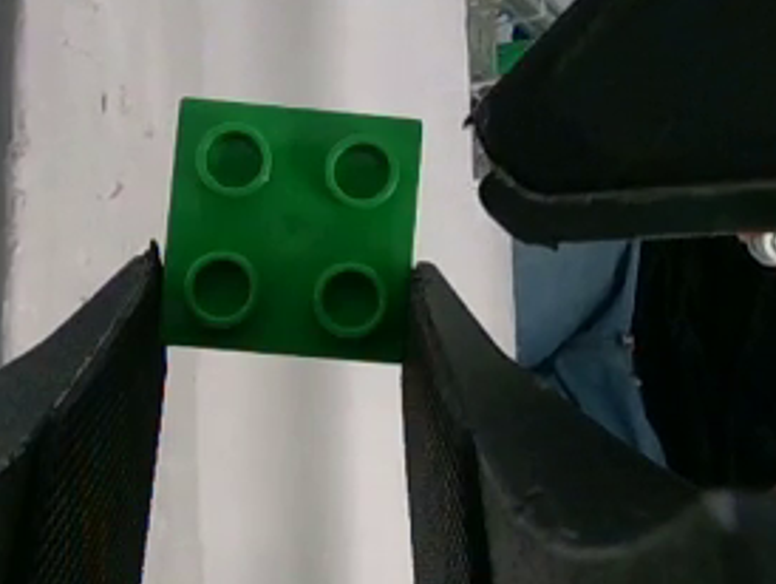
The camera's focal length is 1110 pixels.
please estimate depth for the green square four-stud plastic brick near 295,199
Depth: 13.9 centimeters.
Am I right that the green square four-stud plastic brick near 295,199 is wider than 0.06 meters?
Nope
